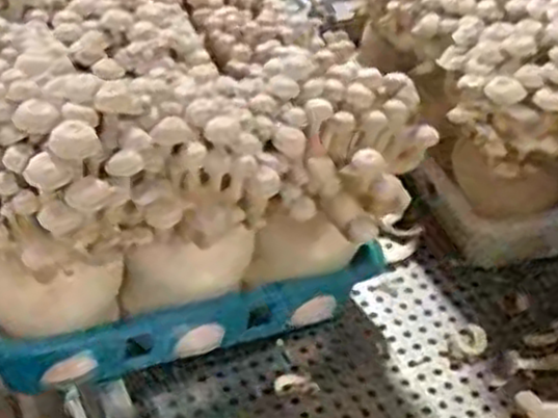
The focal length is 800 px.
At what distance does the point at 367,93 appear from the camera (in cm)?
77.1

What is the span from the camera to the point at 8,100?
62.8cm

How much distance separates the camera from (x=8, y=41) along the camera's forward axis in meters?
0.753

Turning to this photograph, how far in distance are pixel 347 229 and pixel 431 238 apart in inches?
12.44

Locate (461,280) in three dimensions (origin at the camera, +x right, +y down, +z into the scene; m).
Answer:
(0.223, 0.089, 1.011)

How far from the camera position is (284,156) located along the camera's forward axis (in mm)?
726

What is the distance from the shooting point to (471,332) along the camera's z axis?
3.060 feet

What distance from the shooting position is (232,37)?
868mm

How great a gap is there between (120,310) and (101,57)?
0.249m

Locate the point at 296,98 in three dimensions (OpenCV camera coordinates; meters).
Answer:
(0.014, -0.100, 0.742)

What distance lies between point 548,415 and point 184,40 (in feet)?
1.714

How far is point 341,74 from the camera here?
77.0cm

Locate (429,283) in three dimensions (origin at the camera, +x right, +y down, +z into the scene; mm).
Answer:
(183, 93, 1004)

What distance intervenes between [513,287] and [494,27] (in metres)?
0.317

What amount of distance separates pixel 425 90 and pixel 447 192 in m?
0.131

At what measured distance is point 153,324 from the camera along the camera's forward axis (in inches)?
30.23

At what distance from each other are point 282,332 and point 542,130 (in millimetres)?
346

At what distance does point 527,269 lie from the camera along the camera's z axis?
1.026m
